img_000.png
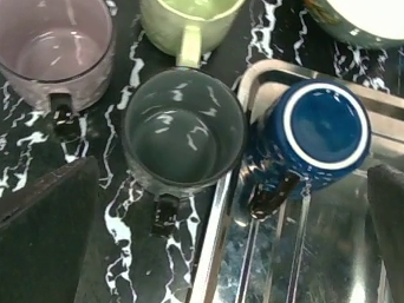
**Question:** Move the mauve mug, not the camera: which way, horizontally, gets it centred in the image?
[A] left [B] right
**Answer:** B

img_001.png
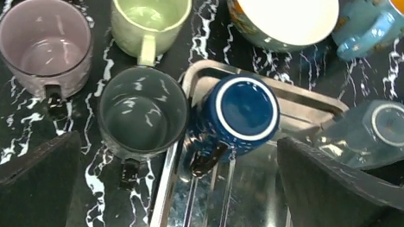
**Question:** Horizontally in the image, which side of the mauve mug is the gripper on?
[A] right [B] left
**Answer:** A

